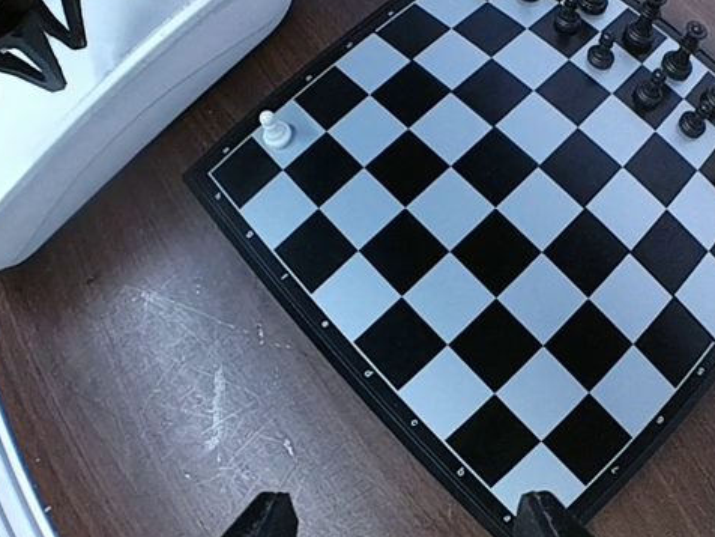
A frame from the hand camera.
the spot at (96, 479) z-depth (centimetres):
26.9
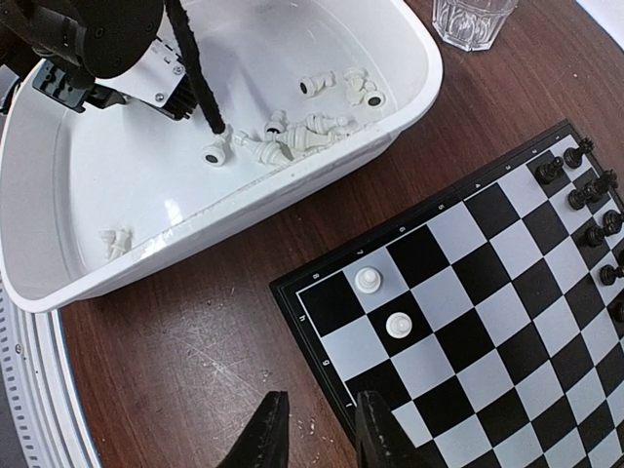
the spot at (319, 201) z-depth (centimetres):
23.9
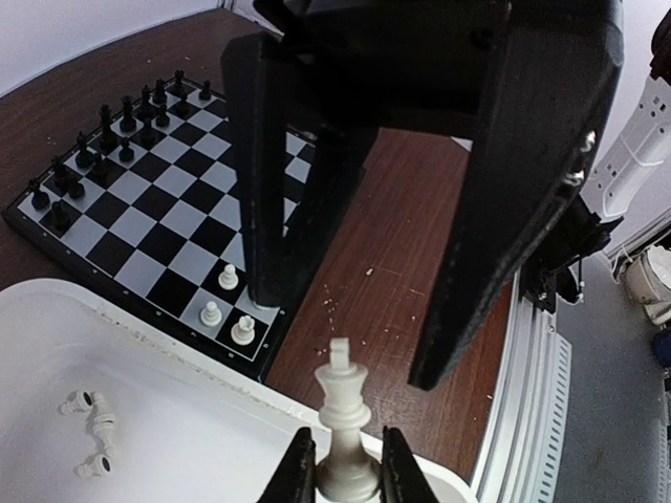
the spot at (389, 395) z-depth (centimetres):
29.3
